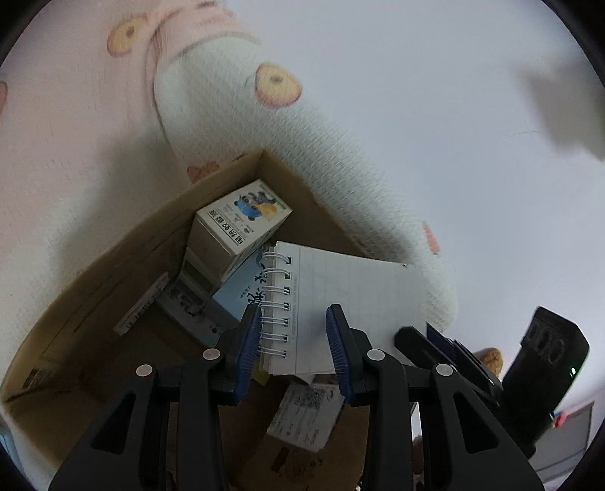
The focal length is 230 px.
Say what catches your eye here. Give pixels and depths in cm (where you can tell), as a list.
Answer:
- printed paper slip [302,419]
- white spiral-bound lined notepad [340,295]: 14.7 cm
- open brown cardboard box [113,272]
- pale blue booklet [242,286]

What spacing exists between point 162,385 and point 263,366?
0.065 metres

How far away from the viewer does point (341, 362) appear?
0.081 meters

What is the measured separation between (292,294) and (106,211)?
31.0cm

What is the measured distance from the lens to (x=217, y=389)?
0.062 metres

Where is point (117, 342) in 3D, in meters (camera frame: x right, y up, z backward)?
(-0.222, -0.110, -0.203)

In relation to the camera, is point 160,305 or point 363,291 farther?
point 160,305

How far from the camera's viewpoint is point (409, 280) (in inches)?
6.91

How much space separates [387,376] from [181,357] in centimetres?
27.3

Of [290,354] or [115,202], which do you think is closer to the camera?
[290,354]

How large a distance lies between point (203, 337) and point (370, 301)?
0.691 feet

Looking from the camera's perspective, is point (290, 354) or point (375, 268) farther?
point (375, 268)

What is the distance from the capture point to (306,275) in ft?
0.463

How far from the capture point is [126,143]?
24.3 centimetres

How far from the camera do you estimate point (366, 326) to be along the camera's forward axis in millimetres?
148

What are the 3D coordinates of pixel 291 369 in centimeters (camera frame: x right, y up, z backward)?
(-0.5, -6.6, -11.9)

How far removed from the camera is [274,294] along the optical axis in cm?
13.1

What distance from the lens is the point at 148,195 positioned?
289 millimetres
